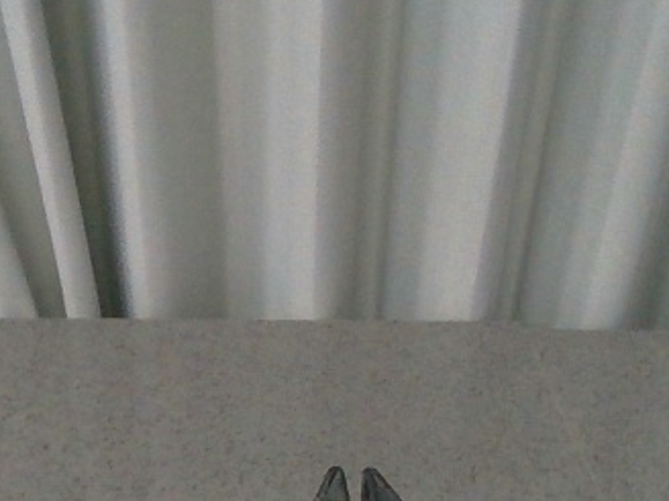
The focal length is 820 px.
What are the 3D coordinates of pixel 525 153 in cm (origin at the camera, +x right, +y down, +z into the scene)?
(15.1, -7.6, 66.9)

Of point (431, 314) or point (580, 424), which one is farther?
point (431, 314)

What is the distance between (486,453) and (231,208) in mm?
293

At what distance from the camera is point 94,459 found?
0.515 m

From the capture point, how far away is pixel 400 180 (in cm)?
68.3

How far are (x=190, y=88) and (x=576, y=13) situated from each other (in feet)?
0.963

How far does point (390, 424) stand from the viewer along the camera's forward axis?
56.4cm

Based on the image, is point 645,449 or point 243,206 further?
point 243,206

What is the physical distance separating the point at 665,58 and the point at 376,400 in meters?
0.318

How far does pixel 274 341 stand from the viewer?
656mm

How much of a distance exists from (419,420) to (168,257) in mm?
252

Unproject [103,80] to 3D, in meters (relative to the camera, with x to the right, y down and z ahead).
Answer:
(-0.173, -0.127, 0.603)

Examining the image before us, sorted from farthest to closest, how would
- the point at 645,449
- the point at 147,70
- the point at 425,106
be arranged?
1. the point at 425,106
2. the point at 147,70
3. the point at 645,449

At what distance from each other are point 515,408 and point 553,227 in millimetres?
188

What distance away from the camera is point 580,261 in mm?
702

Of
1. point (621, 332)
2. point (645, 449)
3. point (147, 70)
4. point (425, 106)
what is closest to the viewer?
point (645, 449)

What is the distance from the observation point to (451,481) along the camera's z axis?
0.513 m

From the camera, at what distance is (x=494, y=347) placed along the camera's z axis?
0.662 m

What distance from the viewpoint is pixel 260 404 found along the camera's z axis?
1.893 feet

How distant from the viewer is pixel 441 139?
25.54 inches

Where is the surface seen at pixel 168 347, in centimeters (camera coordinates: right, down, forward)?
(-13.3, 7.8, 63.9)

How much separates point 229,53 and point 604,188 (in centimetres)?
31.1

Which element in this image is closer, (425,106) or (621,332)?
(425,106)
